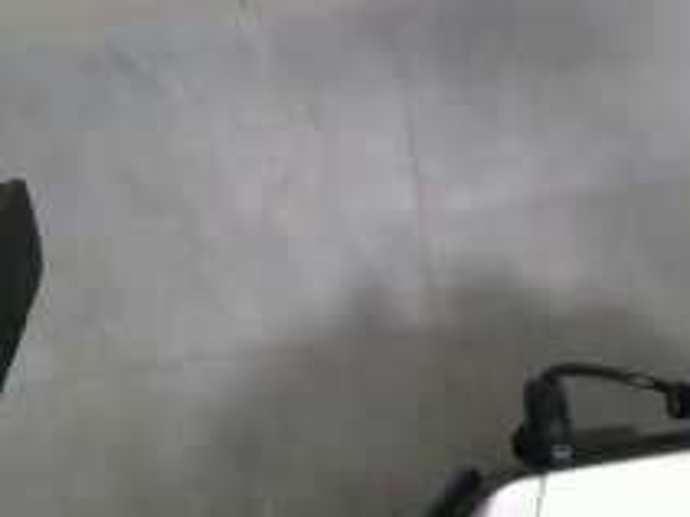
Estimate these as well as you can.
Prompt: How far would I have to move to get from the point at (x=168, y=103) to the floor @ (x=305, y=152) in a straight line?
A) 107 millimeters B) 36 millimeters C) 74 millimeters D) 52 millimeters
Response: A)

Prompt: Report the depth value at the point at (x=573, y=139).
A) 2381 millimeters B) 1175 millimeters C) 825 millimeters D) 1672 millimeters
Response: C)

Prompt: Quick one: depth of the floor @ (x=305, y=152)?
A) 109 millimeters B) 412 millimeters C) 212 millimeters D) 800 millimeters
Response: D)

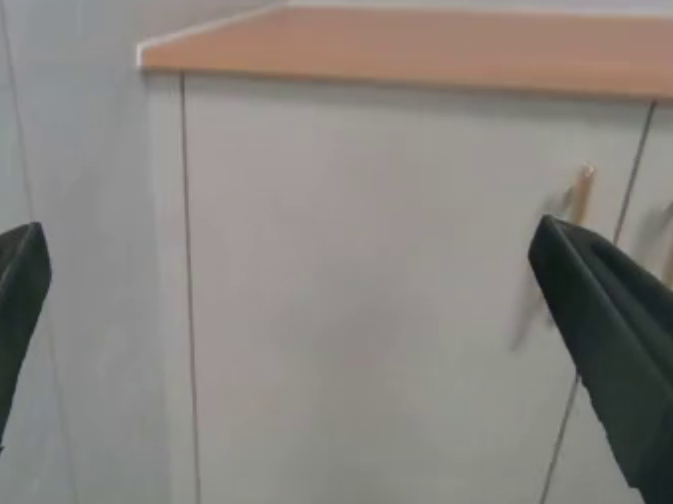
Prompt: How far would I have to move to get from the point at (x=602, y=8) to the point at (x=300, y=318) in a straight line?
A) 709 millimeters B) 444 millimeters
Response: A)

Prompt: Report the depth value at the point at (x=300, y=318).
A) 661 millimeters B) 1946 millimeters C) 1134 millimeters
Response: A)

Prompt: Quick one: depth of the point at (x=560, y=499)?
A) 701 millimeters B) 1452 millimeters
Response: A)

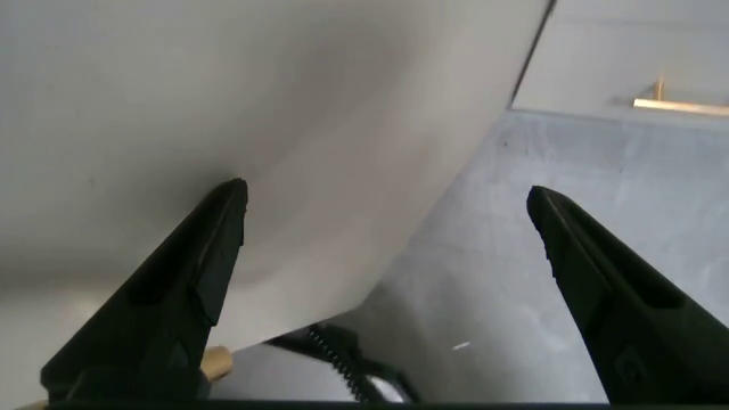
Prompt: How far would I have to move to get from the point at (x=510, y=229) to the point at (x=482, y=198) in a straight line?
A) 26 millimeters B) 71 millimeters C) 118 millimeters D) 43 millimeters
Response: B)

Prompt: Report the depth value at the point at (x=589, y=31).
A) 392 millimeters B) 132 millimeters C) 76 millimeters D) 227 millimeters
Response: A)

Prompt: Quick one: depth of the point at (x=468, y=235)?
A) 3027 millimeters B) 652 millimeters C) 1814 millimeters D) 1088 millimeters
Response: B)

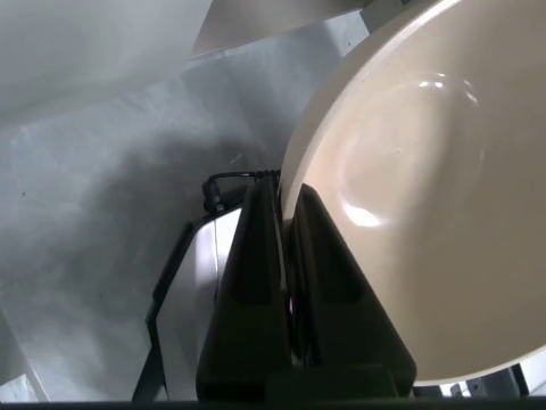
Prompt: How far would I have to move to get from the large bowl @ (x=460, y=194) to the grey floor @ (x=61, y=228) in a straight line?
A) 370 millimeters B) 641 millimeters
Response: B)

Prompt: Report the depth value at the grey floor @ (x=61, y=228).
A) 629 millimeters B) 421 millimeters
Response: A)

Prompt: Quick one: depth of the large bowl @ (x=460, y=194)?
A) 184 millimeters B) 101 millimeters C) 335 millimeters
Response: A)

